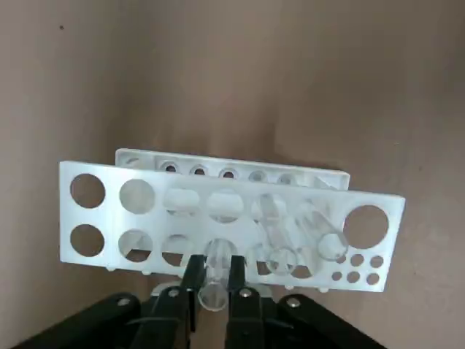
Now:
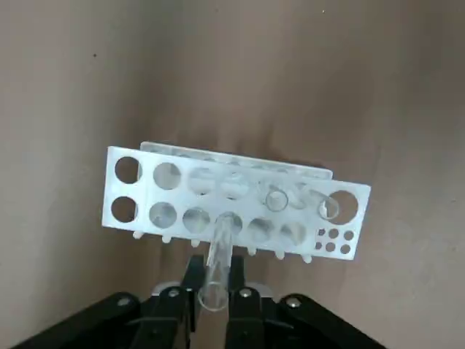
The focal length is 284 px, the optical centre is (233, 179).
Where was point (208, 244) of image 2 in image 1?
hidden
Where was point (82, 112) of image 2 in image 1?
[44, 114]
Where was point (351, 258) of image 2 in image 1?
[381, 289]
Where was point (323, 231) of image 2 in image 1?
[342, 257]
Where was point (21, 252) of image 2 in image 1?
out of view
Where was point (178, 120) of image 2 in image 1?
[159, 118]
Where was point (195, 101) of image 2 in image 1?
[178, 95]
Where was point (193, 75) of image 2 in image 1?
[175, 62]
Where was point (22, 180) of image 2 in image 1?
out of view
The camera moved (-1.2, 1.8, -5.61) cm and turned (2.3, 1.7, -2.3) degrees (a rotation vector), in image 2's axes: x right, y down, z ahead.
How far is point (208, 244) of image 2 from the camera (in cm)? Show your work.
Same point in image 1: hidden, so can't triangulate
Depth ≈ 34.5 cm
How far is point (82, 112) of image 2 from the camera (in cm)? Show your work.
Same point in image 1: (44, 114)
Lens distortion: small
Corrected for the turn = (44, 114) rotated by (-2.3, -1.7, 2.3) degrees = (36, 117)
Shift in x = 36 - 82 = -46 px
Pixels from centre = 36 - 233 = -197 px
Depth = (focal length * move right - pixels from centre * move ahead) / shift = (284 * (-1.2) - (-197) * (-5.61)) / (-46) = (-340.8 - 1105.17) / (-46) = -1445.97 / (-46) = 31.4 cm
